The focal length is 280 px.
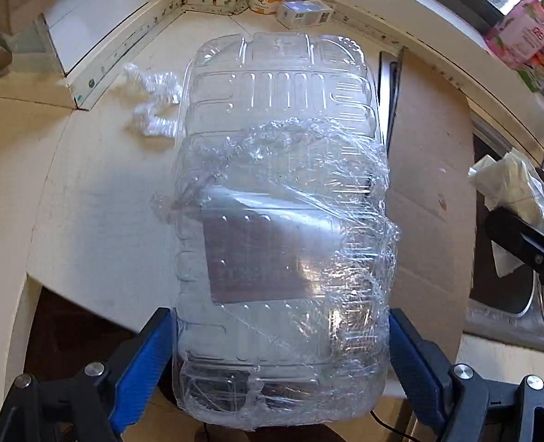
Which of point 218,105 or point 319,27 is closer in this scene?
point 218,105

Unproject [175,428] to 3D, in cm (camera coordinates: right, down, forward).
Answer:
(-34.3, 72.1, 75.5)

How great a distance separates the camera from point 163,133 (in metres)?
0.256

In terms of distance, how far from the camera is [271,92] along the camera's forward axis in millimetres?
112

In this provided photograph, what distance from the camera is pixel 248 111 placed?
0.109 meters

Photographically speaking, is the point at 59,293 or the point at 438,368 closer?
the point at 438,368

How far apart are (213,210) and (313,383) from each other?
72 mm

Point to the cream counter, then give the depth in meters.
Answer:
(102, 201), 0.224 meters

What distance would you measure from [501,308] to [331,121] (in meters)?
0.412

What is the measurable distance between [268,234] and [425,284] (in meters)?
0.238

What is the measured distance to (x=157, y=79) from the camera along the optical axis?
0.274 metres

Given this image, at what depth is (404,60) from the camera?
1.242ft

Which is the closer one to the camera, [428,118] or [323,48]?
[323,48]

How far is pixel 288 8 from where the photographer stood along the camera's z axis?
0.333m

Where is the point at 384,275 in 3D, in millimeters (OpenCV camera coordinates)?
(42, 20, 99)

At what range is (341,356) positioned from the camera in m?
0.091

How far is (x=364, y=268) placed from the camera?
0.098 meters

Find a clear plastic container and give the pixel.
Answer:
(279, 219)

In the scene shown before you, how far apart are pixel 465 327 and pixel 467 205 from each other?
0.515 feet
